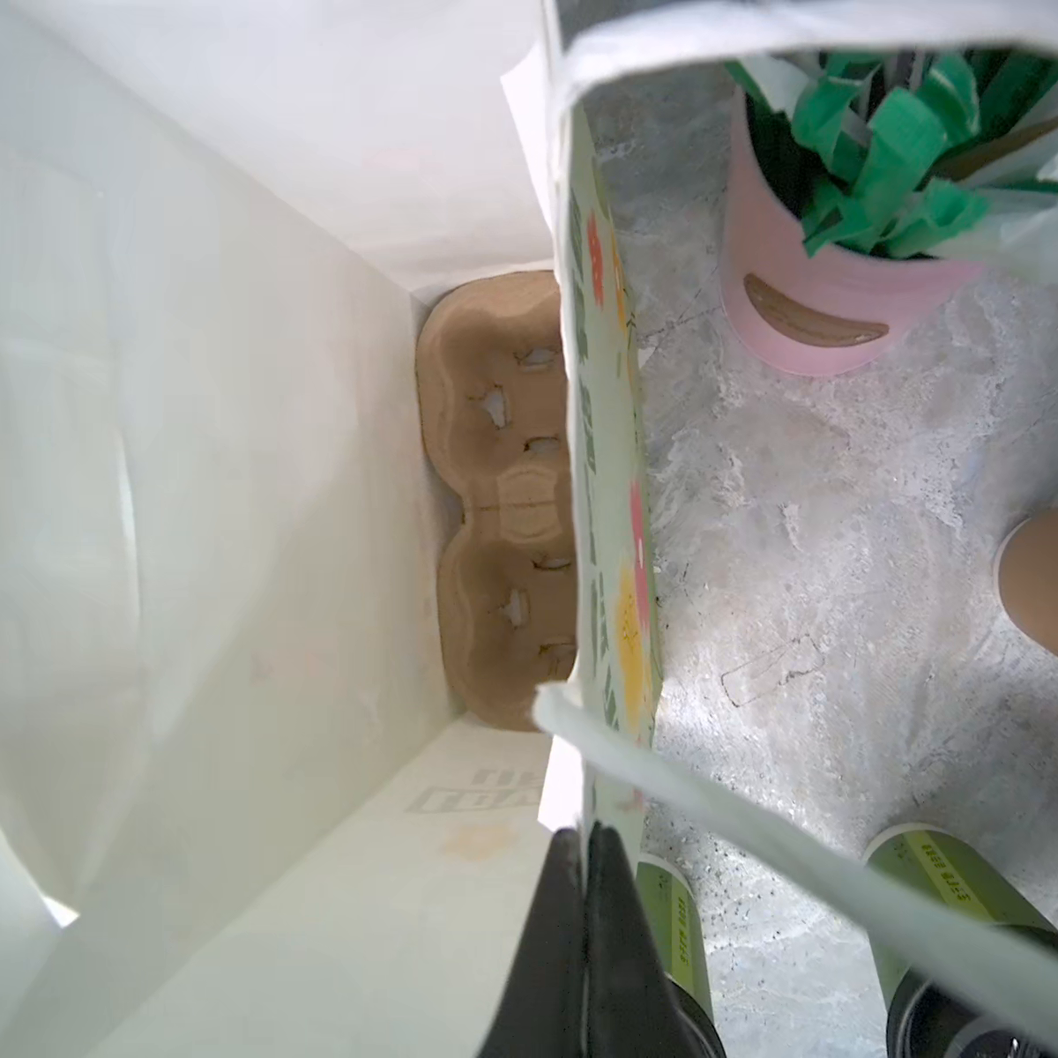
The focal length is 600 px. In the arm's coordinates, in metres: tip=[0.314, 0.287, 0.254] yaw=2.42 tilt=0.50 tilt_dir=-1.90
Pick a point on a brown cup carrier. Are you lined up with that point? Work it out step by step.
Brown cup carrier: pixel (500, 495)
Where the gripper would land: (667, 611)
Offset right in the image ≈ -0.086 m
Offset up in the image ≈ 0.061 m
Image right, in the arm's axes = (cos(yaw), sin(yaw)) = (cos(2.42), sin(2.42)) = (-0.751, 0.661)
Image up, in the arm's axes = (-sin(yaw), cos(yaw)) = (-0.661, -0.751)
Move = offset right × image right + offset up × image up = -0.086 × (-0.751, 0.661) + 0.061 × (-0.661, -0.751) = (0.024, -0.103) m
New position = tip + move = (0.314, 0.287) + (0.024, -0.103) = (0.338, 0.184) m
Distance to move = √(0.024² + (-0.103)²) = 0.106 m
Lined up (within 0.02 m)? 0.106 ≥ 0.02, so no
